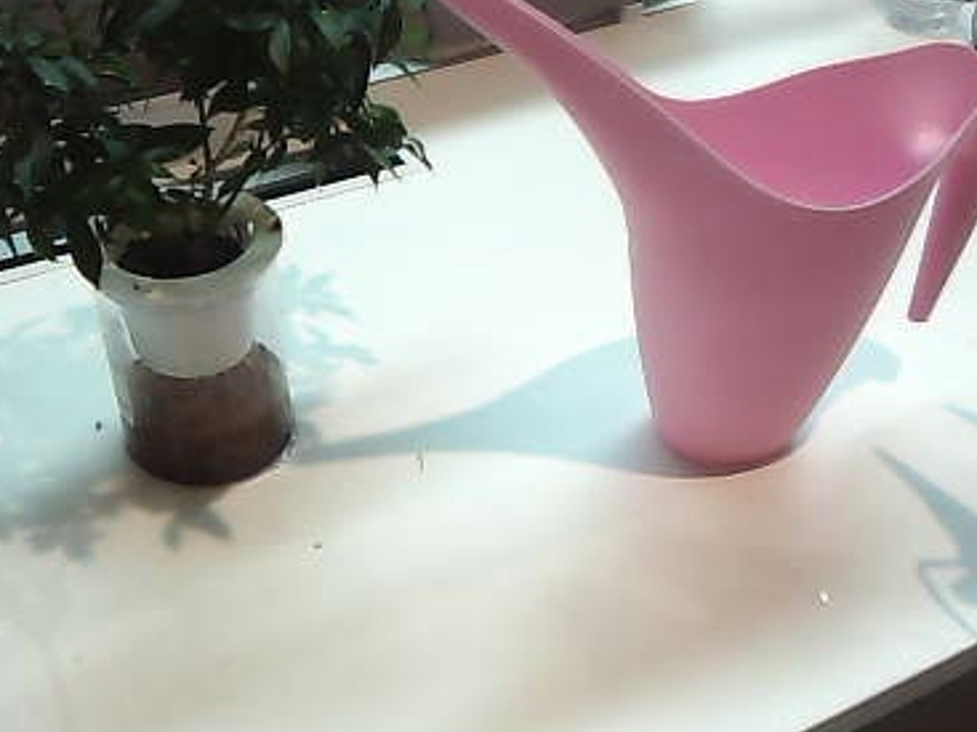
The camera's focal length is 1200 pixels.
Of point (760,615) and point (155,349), point (155,349) is higher.
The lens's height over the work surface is 48.6 centimeters.
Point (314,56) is 27.5 centimeters above the work surface.
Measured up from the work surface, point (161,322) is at 11.2 centimeters.
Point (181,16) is 28.3 centimeters above the work surface.
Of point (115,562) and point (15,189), point (15,189) is higher.
